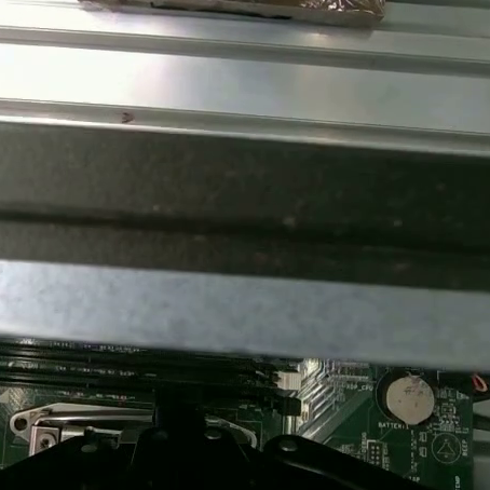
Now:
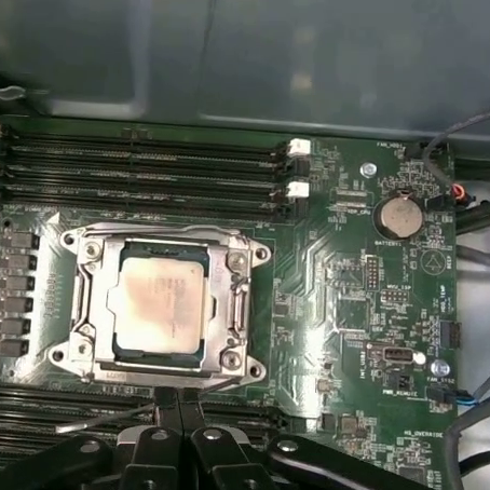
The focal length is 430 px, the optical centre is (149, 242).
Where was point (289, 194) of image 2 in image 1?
[278, 386]
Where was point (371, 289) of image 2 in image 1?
hidden
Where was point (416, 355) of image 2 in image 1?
out of view
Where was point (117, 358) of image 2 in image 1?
out of view
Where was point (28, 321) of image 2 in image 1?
out of view
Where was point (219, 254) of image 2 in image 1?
hidden
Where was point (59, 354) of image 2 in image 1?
out of view
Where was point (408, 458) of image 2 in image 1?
out of view
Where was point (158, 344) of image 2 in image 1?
out of view
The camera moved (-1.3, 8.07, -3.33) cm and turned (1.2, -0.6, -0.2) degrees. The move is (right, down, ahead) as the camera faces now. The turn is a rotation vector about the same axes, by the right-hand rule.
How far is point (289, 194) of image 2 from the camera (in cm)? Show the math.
Same point in image 1: (278, 386)
Lens distortion: small
With the camera's turn undone = (278, 386) rotated by (-1.2, 0.6, 0.2) degrees = (283, 397)
Disparity in y = 397 - 194 = 203 px
Pixels from centre = 397 - 242 = 155 px
Depth = (focal length * move down - pixels from centre * move ahead) / disparity = (430 * 8.07 - 155 * (-3.33)) / 203 = (3470.1 - (-516.15)) / 203 = 3986.25 / 203 = 19.6 cm
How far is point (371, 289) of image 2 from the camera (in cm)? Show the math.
Same point in image 1: hidden, so can't triangulate
Depth: about 20.7 cm
